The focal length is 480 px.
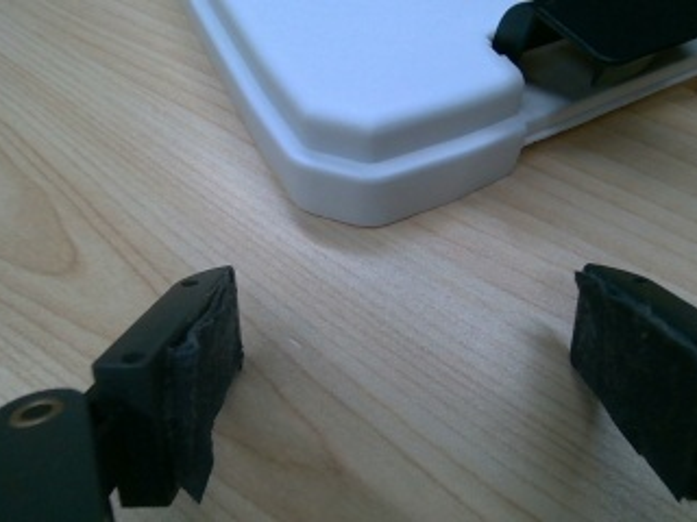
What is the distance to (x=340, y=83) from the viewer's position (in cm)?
10.6

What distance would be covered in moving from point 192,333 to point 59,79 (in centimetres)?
12.9

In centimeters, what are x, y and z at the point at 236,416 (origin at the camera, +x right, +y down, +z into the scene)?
(-2.3, 3.2, 9.9)

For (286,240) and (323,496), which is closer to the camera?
(323,496)

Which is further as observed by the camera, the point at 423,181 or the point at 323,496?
the point at 423,181

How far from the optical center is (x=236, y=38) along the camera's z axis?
0.124m

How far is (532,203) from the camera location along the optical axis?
0.124 meters

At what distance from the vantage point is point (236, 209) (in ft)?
0.412

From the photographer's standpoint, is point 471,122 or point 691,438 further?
point 471,122

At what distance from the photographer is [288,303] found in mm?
112

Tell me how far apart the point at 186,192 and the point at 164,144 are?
2.0 cm

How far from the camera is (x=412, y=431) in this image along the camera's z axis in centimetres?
9.7

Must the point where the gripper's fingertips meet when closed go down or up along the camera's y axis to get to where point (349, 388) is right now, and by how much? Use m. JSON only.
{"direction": "down", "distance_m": 0.021}

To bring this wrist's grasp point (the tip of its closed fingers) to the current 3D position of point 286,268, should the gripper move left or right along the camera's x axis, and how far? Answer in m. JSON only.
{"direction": "left", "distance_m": 0.028}

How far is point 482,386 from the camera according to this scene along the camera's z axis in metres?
0.101

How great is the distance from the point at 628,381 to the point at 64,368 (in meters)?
0.111

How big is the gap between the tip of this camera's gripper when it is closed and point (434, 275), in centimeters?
0.9

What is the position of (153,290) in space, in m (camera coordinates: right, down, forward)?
(-0.046, 0.007, 0.114)

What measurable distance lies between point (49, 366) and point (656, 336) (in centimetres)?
11.7

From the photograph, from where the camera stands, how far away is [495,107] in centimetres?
10.8

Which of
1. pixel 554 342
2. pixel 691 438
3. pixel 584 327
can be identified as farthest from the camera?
pixel 554 342

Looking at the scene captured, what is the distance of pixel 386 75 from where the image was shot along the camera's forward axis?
107mm

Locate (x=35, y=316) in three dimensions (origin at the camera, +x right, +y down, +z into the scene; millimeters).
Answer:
(-72, 13, 112)

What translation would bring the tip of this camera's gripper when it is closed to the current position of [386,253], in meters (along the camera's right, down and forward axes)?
(-0.004, -0.008, 0.006)

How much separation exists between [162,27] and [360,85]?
0.099 meters

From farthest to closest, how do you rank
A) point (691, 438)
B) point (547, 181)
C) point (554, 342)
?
point (547, 181) > point (554, 342) > point (691, 438)

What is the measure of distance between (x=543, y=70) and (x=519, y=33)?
21 mm
